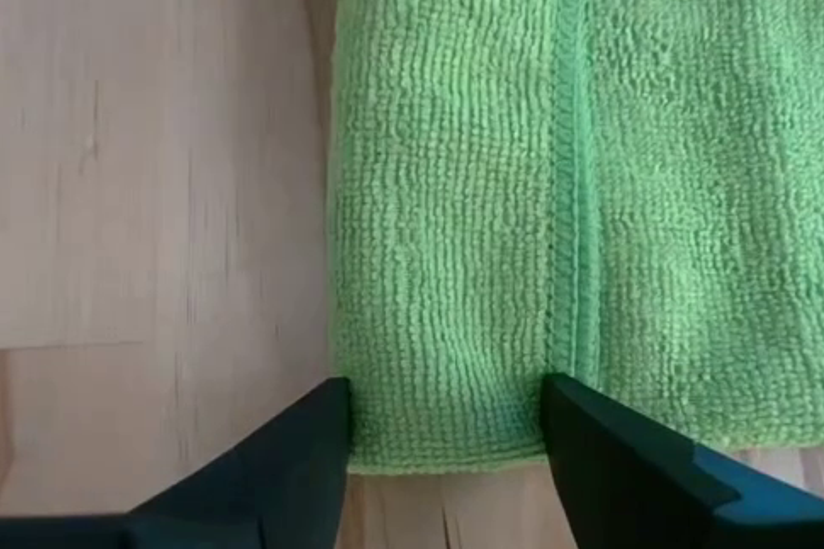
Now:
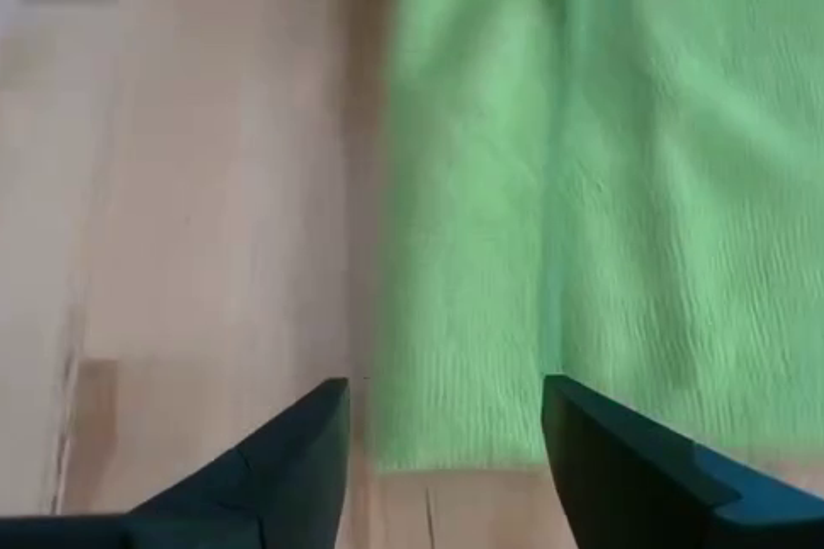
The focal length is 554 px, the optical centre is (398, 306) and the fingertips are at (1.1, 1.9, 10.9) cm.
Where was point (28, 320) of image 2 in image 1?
out of view
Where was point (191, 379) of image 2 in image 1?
[108, 370]
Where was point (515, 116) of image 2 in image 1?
out of view
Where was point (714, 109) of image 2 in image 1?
out of view
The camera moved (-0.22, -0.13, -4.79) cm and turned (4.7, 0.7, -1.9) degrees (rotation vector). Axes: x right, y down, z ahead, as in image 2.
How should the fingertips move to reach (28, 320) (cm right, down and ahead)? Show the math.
In image 1: out of view, so can't triangulate
Depth: about 16.7 cm
Right of the camera = (x - centre x) * depth / focal length = (28 - 398) * 16.7 / 554 = -11.2 cm
Down from the camera = (y - centre y) * depth / focal length = (320 - 306) * 16.7 / 554 = 0.4 cm
Offset = (right, down, depth) - fingertips = (-11.2, 0.4, 16.7) - (1.1, 1.9, 10.9) = (-12.3, -1.5, 5.8) cm
Would the fingertips close on that exact spot? no
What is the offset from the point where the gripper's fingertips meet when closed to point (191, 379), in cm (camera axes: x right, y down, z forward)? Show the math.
In image 1: (108, 370)
Lens distortion: small
With the camera's turn undone = (108, 370) rotated by (-4.7, -0.7, 1.9) degrees = (93, 407)
Disparity in x = 93 - 191 = -98 px
Pixels from centre = 93 - 398 = -305 px
Depth = (focal length * move right - pixels from centre * move ahead) / disparity = (554 * (-0.22) - (-305) * (-4.79)) / (-98) = (-121.88 - 1460.95) / (-98) = -1582.83 / (-98) = 16.2 cm
Right of the camera = (x - centre x) * depth / focal length = (191 - 398) * 16.2 / 554 = -6.1 cm
Down from the camera = (y - centre y) * depth / focal length = (379 - 306) * 16.2 / 554 = 2.1 cm
Offset = (right, down, depth) - fingertips = (-6.1, 2.1, 16.2) - (1.1, 1.9, 10.9) = (-7.2, 0.2, 5.3) cm
Would the fingertips close on that exact spot? no
